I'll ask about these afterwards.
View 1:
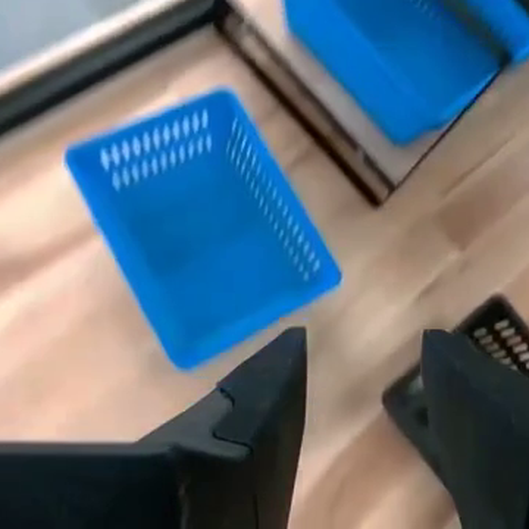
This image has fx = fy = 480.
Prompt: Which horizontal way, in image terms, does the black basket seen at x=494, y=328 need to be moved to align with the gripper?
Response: left

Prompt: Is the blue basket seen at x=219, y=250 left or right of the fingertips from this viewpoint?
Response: left

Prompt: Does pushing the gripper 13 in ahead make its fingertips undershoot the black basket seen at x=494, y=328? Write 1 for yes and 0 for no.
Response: 0

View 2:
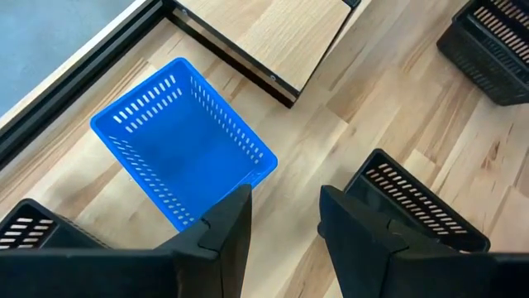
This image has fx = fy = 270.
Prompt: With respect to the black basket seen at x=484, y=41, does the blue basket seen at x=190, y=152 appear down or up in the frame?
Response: down

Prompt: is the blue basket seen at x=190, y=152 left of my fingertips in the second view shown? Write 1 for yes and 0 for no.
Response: 1

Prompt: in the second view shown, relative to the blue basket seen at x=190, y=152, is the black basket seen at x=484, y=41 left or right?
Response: right

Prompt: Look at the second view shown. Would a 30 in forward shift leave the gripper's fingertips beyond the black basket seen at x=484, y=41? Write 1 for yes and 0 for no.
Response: 1

